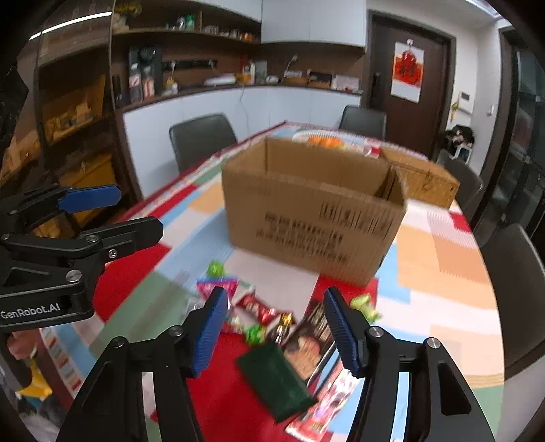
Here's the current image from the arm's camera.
I want to know how far the wicker basket at [422, 180] is from the camera. Report lengths in mm. Leave out the unit. 455
depth of the dark printed packet at [311, 336]
Report lengths in mm. Leave out the unit. 219
Calculate the distance from the red wrapped bar at [261, 310] to the dark green packet at [275, 380]. Report lengths in mm. Leave out the unit. 90
Camera distance of the open cardboard box at [313, 210] (mm)? Leave out the unit. 233
Distance of the red wrapped bar at [261, 310] from the lens (mm)? Leave out the unit. 243
i need the depth for the dark green packet at [275, 380]
Report lengths in mm. Leave out the unit. 174
Would you say the spot at pixel [311, 129] is behind the spot at pixel [310, 253], depth-wise, from the camera's view? Write 1 for yes and 0 for no. 1
From where the camera sits, does the spot at pixel [349, 390] lie nearer than the spot at pixel [346, 75]? Write 1 for yes and 0 for no. 1
